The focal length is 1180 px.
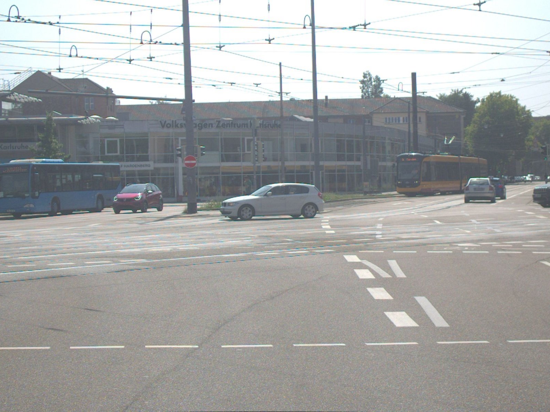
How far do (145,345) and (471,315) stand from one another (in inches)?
173

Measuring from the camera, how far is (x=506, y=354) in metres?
10.7

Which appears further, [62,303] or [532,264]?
[532,264]

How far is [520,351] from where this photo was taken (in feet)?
36.2

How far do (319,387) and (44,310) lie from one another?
601 centimetres

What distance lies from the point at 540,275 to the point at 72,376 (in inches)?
448

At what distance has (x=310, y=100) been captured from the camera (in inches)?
2640

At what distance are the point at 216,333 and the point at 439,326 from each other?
241 cm

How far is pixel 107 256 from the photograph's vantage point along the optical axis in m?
24.1

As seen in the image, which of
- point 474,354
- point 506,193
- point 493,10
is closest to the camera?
point 474,354

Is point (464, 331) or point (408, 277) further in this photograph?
point (408, 277)

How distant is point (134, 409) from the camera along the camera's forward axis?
8073 mm

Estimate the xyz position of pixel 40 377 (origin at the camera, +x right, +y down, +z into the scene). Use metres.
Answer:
(-1.88, 1.37, 9.44)

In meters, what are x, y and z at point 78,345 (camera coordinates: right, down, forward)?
(-1.89, 1.33, 11.28)

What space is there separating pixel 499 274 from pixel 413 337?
729 cm

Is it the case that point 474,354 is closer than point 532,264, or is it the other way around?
point 474,354

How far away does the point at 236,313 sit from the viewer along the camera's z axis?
14062 mm

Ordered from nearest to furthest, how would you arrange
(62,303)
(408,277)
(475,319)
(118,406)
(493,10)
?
(118,406) → (475,319) → (62,303) → (408,277) → (493,10)

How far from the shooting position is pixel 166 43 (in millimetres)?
32743

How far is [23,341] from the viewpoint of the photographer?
11534mm

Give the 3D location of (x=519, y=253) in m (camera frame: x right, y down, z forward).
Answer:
(4.87, 0.93, 23.48)

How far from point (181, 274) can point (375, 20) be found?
46.8 feet

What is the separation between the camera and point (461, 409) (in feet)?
26.7
